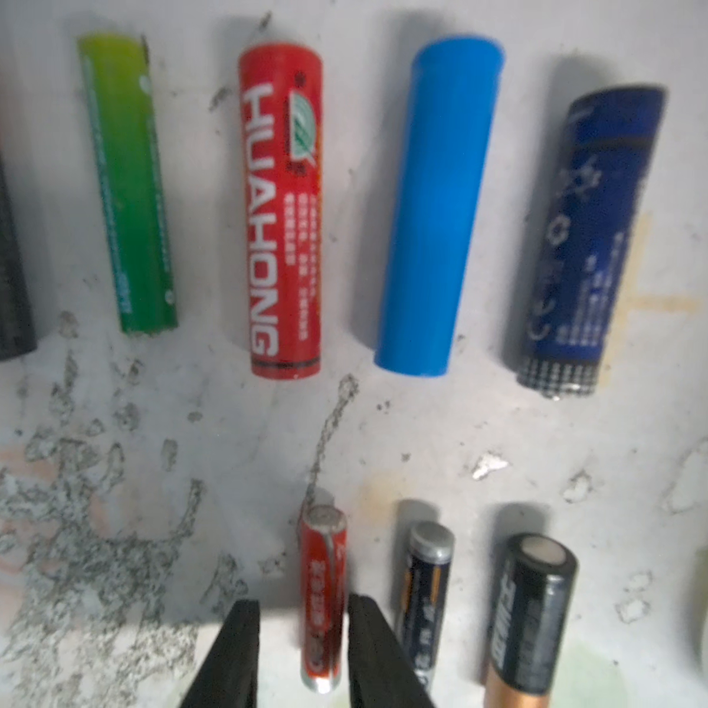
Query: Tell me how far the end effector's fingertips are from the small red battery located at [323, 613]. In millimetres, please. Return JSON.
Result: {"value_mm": 8}
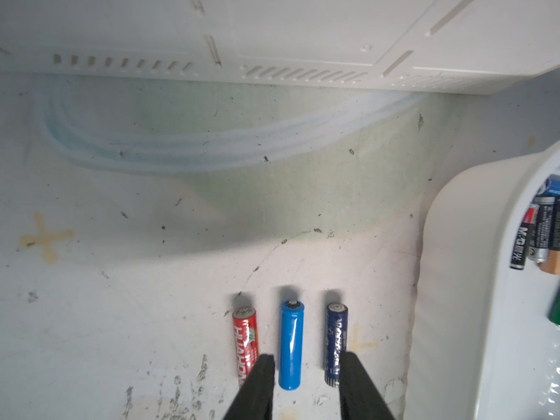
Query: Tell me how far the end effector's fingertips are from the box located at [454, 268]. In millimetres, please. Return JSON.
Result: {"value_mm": 81}
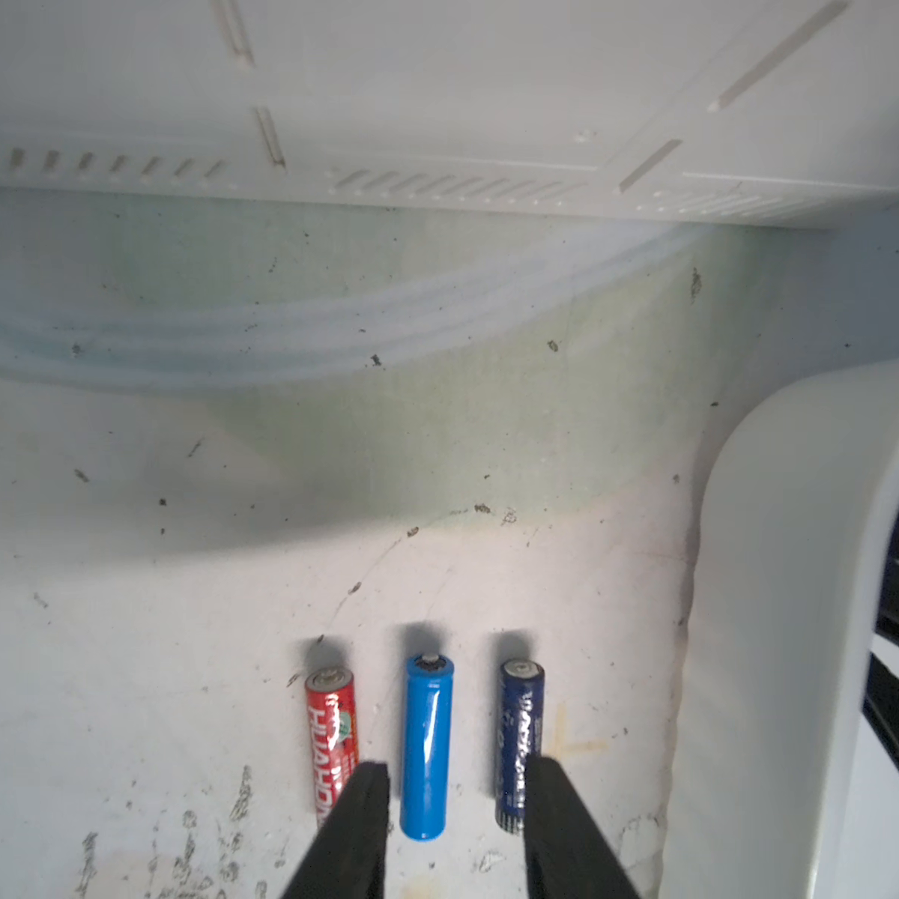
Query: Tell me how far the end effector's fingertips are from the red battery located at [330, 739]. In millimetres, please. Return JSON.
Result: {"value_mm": 56}
